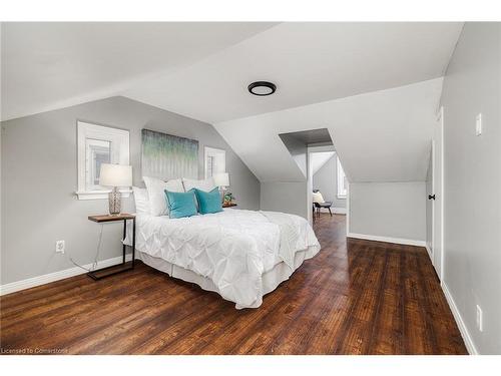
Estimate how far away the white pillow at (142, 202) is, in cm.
322.1
